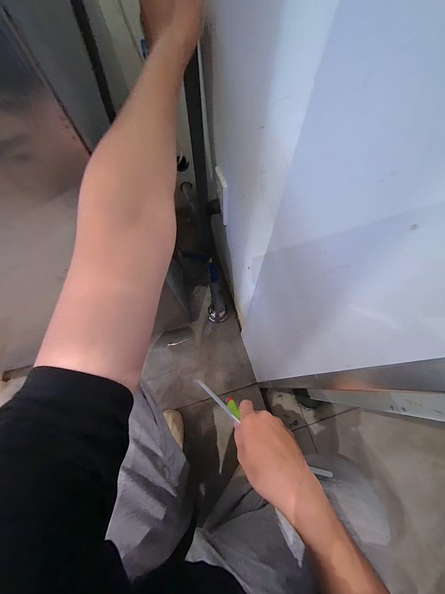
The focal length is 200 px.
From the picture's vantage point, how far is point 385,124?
0.49 metres

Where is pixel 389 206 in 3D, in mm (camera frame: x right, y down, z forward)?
(424, -230, 517)

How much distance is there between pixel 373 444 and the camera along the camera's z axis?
0.65m

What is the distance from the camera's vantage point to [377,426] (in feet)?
2.19

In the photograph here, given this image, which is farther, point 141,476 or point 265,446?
point 141,476

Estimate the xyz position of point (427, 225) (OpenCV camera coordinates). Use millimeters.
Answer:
(470, -165, 468)

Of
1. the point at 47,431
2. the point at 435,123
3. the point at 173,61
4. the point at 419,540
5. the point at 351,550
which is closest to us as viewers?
the point at 47,431

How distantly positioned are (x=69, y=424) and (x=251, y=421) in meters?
0.24

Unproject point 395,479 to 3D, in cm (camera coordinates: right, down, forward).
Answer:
(51.8, 54.6, 61.2)

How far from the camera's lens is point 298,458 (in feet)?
0.85

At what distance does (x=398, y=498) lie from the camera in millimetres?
592

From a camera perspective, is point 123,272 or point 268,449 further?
point 268,449

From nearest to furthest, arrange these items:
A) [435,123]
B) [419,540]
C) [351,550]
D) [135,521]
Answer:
[351,550]
[135,521]
[435,123]
[419,540]

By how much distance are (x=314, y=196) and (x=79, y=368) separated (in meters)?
0.71

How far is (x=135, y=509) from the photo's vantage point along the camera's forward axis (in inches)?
13.11

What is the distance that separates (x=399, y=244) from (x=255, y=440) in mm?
569

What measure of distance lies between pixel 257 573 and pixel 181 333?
0.60 meters

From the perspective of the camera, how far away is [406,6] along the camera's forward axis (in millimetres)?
400

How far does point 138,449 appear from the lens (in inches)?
14.03

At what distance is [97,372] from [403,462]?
36.93 inches

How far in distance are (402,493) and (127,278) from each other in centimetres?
94.9

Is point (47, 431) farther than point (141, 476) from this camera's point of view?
No

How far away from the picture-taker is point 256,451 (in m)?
0.27
